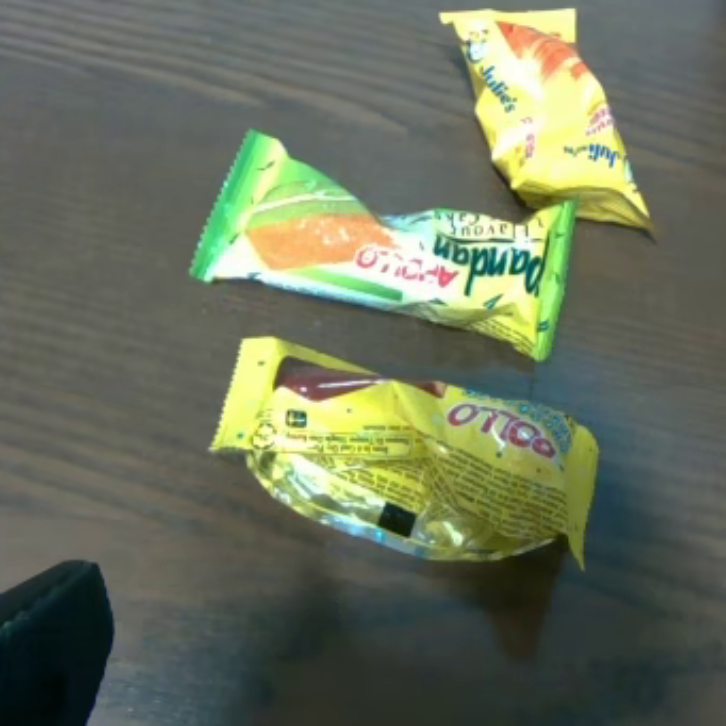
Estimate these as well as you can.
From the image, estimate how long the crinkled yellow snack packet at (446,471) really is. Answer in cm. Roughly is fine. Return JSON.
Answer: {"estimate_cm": 10}
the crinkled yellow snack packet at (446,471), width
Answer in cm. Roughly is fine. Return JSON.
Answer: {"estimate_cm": 5}
